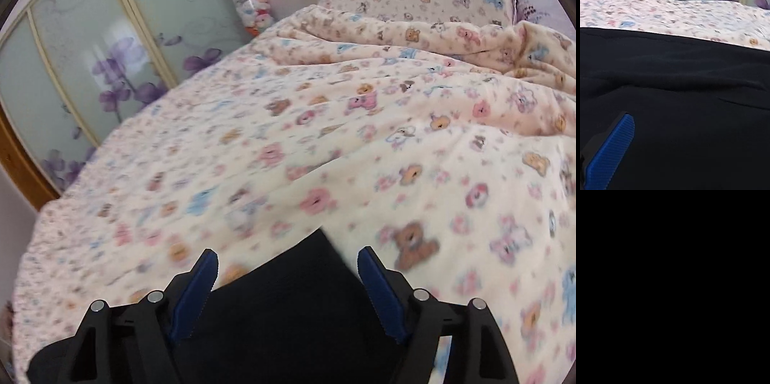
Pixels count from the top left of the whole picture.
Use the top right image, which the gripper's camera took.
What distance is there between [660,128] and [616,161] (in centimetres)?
11.6

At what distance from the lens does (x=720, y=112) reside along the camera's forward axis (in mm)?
232

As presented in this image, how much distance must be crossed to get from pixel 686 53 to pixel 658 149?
0.258m

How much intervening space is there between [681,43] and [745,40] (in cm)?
19.7

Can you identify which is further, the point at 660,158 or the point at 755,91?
the point at 755,91

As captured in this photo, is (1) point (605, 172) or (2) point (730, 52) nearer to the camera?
(1) point (605, 172)

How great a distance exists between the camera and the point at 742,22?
2.713ft

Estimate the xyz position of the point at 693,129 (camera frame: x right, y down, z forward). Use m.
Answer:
(0.019, 0.038, 0.210)

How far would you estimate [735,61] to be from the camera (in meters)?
0.383

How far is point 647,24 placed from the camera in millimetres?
558

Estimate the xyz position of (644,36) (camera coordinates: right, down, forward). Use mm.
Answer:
(-78, -139, 465)

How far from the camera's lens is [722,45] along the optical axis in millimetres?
441

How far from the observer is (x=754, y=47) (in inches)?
19.06

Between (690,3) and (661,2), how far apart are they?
17.7 cm

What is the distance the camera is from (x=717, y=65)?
36.1 cm

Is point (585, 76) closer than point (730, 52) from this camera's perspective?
Yes

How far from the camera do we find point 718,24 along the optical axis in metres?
0.747
